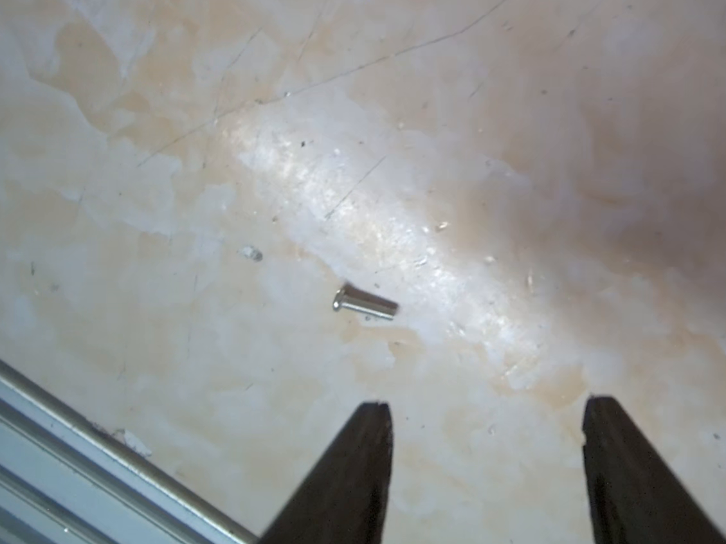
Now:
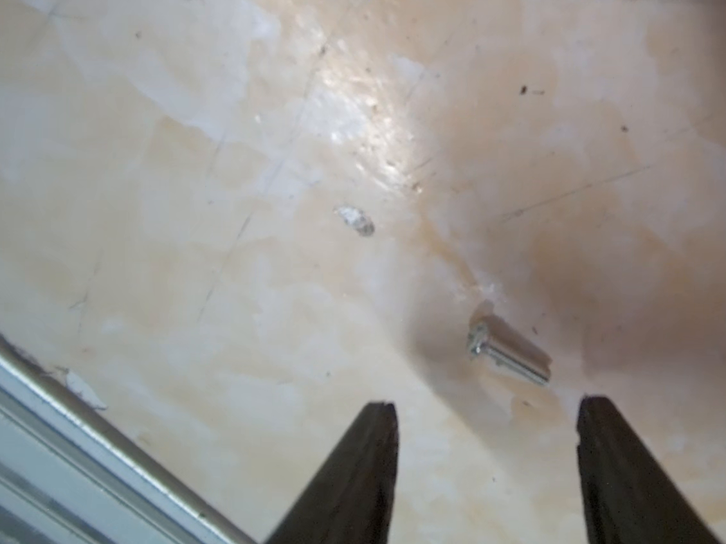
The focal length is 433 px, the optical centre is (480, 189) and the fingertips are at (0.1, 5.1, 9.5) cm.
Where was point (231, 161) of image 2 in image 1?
[178, 244]
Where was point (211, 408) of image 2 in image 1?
[213, 427]
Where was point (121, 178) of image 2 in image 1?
[127, 278]
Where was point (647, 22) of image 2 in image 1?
[343, 86]
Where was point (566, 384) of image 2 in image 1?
[414, 318]
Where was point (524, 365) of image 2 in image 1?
[378, 311]
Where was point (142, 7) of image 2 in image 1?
[119, 179]
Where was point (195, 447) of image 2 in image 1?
[211, 468]
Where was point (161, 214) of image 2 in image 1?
[151, 292]
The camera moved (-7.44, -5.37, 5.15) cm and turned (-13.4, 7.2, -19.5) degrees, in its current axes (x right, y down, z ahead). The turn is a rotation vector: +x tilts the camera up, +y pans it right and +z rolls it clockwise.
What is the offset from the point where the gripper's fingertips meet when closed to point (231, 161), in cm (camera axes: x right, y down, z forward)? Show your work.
Match in image 1: (178, 244)
Lens distortion: small
Without the rotation = (178, 244) rotated by (13.4, -7.2, 19.5) degrees = (97, 16)
Shift in y = 16 − 161 = -145 px
Pixels from centre = 16 − 189 = -173 px
Depth = (focal length × move down − pixels from centre × move ahead) / shift = (433 × (-5.37) − (-173) × 5.15) / (-145) = (-2325.21 − (-890.95)) / (-145) = -1434.26 / (-145) = 9.9 cm
Right of the camera = (x − centre x) × depth / focal length = (231 − 480) × 9.9 / 433 = -5.7 cm
Down from the camera = (y − centre y) × depth / focal length = (161 − 189) × 9.9 / 433 = -0.6 cm
Offset = (right, down, depth) − fingertips = (-5.7, -0.6, 9.9) − (0.1, 5.1, 9.5) = (-5.8, -5.7, 0.4) cm
Would closing now pinch that exact spot? no
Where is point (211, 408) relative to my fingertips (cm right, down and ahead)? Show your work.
Match in image 1: (213, 427)
Lens distortion: small
Without the rotation = (213, 427) rotated by (13.4, -7.2, 19.5) degrees = (105, 216)
Shift in y = 216 − 408 = -192 px
Pixels from centre = 216 − 189 = 27 px
Depth = (focal length × move down − pixels from centre × move ahead) / shift = (433 × (-5.37) − 27 × 5.15) / (-192) = (-2325.21 − 139.05) / (-192) = -2464.26 / (-192) = 12.8 cm
Right of the camera ≈ -7.9 cm
Down from the camera ≈ 6.1 cm
Offset = (right, down, depth) − fingertips = (-7.9, 6.1, 12.8) − (0.1, 5.1, 9.5) = (-8.0, 1.0, 3.3) cm
Would closing now pinch that exact spot? no
